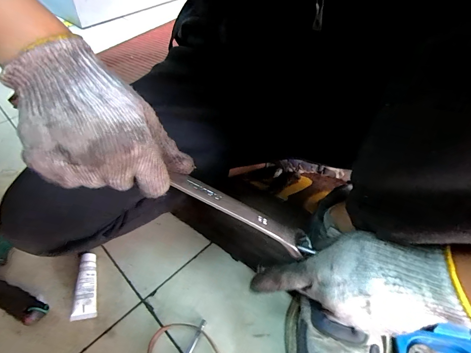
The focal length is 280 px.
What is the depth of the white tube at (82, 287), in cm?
38.2
